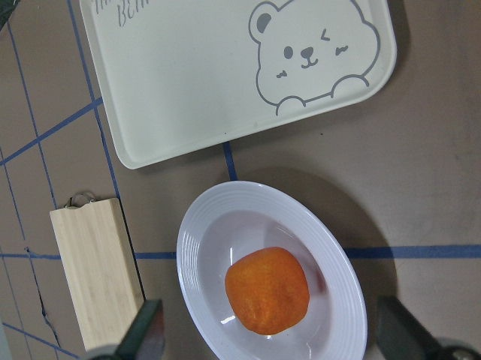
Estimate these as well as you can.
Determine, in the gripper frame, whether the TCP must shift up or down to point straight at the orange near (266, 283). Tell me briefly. Shift down.
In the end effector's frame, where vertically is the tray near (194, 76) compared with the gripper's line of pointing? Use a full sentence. For the arm to point straight at the tray near (194, 76), its up/down shift in the gripper's own frame is 0.145 m up.
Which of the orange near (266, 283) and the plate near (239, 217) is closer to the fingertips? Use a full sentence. Of the plate near (239, 217) and the orange near (266, 283), the one with less distance to the fingertips is the orange.
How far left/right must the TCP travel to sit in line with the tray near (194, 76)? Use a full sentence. Compared with the fingertips, the tray near (194, 76) sits off to the side by 0.064 m to the left.
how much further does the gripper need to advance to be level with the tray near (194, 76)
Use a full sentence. Looking down the gripper's axis, the fingertips are behind the tray near (194, 76) by 0.235 m.
